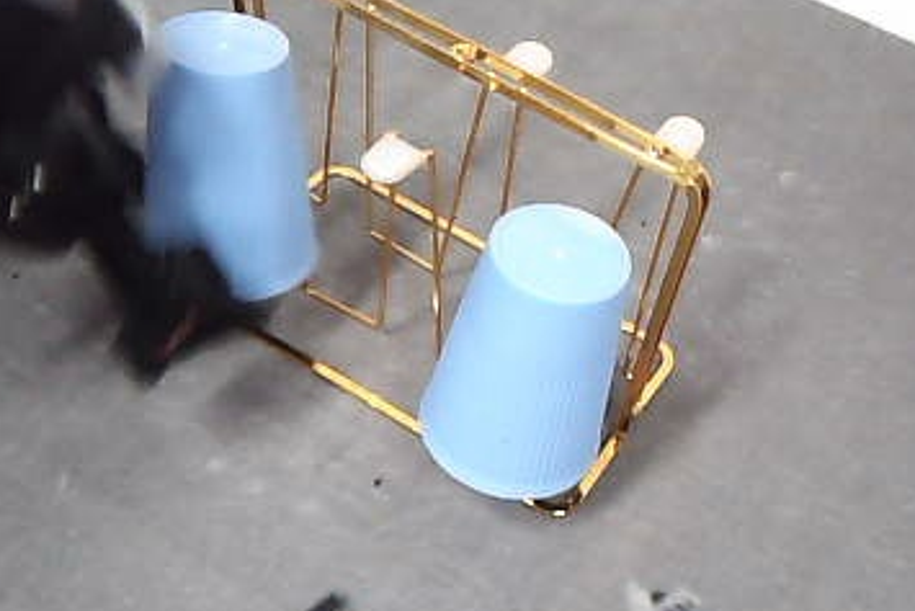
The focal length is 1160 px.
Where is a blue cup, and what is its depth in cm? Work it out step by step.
Position in the image: (514, 400)
Edge pixels: (484, 490), (593, 217)
Size in the image = sqrt((593 - 484)^2 + (490 - 217)^2) = 294 px
Real size: about 12.5 cm
Depth = focal length * real size / size in the image = 1160 * 12.5 / 294 = 49.3 cm
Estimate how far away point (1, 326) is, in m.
0.558
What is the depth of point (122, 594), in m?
0.488
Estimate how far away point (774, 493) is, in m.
0.571
